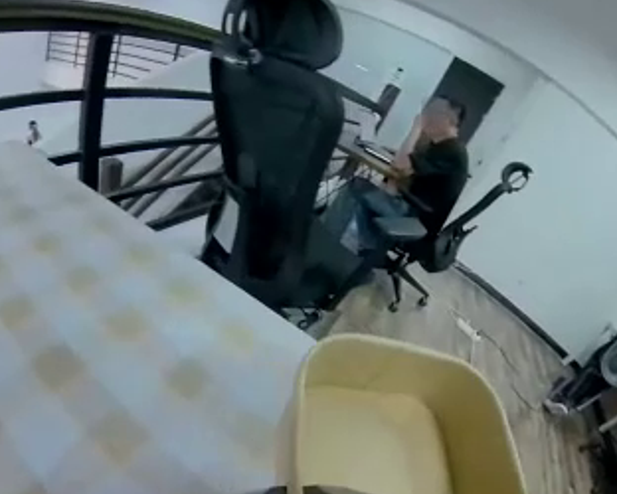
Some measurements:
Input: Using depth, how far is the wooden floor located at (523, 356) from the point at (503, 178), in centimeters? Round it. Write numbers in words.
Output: One hundred seventy-seven centimetres.
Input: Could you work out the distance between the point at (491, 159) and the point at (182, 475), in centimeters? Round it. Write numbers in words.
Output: Three hundred seventy-two centimetres.
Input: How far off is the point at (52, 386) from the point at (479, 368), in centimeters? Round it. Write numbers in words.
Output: Two hundred thirty-three centimetres.
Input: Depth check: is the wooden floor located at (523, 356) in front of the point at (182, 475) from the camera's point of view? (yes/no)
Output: No.
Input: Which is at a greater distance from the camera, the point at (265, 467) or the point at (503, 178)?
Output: The point at (503, 178).
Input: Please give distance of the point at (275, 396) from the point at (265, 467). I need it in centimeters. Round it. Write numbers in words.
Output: Six centimetres.
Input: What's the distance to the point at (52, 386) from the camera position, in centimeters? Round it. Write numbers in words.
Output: Fifteen centimetres.
